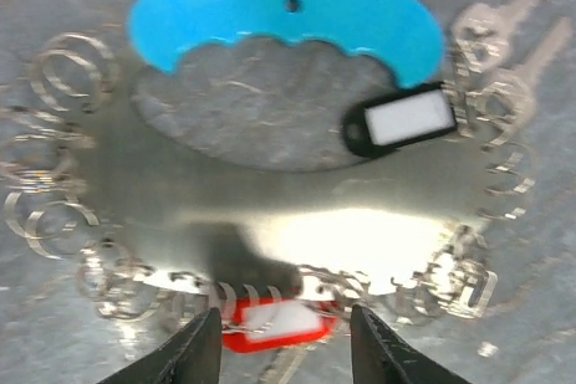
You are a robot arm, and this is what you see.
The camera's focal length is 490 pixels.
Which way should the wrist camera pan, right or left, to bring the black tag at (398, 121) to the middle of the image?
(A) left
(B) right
(B)
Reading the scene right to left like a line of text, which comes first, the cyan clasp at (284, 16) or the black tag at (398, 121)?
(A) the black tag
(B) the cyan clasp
(A)
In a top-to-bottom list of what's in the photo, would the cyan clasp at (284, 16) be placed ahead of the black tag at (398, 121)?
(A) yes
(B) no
(A)
